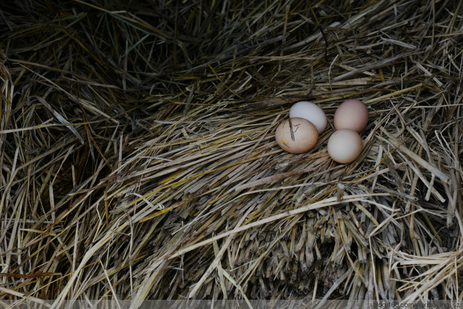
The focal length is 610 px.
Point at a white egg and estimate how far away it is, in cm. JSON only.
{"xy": [310, 114], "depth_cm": 77.9}
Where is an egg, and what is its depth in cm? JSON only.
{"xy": [296, 135], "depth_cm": 75.0}
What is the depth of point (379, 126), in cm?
76.9
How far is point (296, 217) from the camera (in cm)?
68.7
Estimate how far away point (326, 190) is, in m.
0.708
